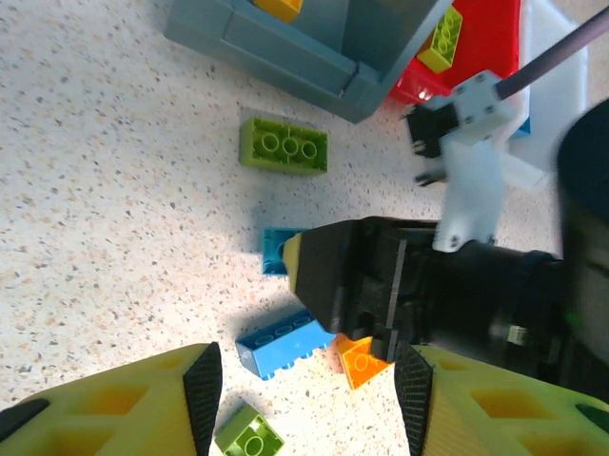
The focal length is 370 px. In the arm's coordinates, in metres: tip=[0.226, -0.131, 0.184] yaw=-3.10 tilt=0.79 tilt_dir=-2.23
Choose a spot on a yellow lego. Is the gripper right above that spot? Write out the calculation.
Yellow lego: pixel (439, 49)
Going straight down, the gripper lands at: (165, 303)
Error right in the image ≈ 0.241 m
Error up in the image ≈ 0.237 m
Image right, in the arm's axes = (cos(yaw), sin(yaw)) = (cos(-3.10), sin(-3.10)) = (-0.999, -0.042)
Image up, in the arm's axes = (-sin(yaw), cos(yaw)) = (0.042, -0.999)
Move = error right × image right + error up × image up = 0.241 × (-0.999, -0.042) + 0.237 × (0.042, -0.999) = (-0.231, -0.247) m
Goal = tip + move = (0.226, -0.131) + (-0.231, -0.247) = (-0.005, -0.378) m
Length of the move = √((-0.231)² + (-0.247)²) = 0.338 m
Lined up (within 0.02 m)? 0.338 ≥ 0.02, so no
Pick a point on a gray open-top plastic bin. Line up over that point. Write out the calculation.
Gray open-top plastic bin: pixel (341, 56)
Going straight down, the gripper lands at: (165, 303)
Error right in the image ≈ 0.096 m
Error up in the image ≈ 0.168 m
Image right, in the arm's axes = (cos(yaw), sin(yaw)) = (cos(-3.10), sin(-3.10)) = (-0.999, -0.042)
Image up, in the arm's axes = (-sin(yaw), cos(yaw)) = (0.042, -0.999)
Move = error right × image right + error up × image up = 0.096 × (-0.999, -0.042) + 0.168 × (0.042, -0.999) = (-0.089, -0.172) m
Goal = tip + move = (0.226, -0.131) + (-0.089, -0.172) = (0.137, -0.303) m
Length of the move = √((-0.089)² + (-0.172)²) = 0.194 m
Lined up before the move (within 0.02 m)? 0.194 ≥ 0.02, so no
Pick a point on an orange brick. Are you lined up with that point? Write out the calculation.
Orange brick: pixel (360, 366)
Going straight down, the gripper lands at: (165, 303)
Error right in the image ≈ 0.144 m
Error up in the image ≈ -0.053 m
Image right, in the arm's axes = (cos(yaw), sin(yaw)) = (cos(-3.10), sin(-3.10)) = (-0.999, -0.042)
Image up, in the arm's axes = (-sin(yaw), cos(yaw)) = (0.042, -0.999)
Move = error right × image right + error up × image up = 0.144 × (-0.999, -0.042) + (-0.053) × (0.042, -0.999) = (-0.146, 0.047) m
Goal = tip + move = (0.226, -0.131) + (-0.146, 0.047) = (0.080, -0.084) m
Length of the move = √((-0.146)² + 0.047²) = 0.153 m
Lined up (within 0.02 m)? 0.153 ≥ 0.02, so no
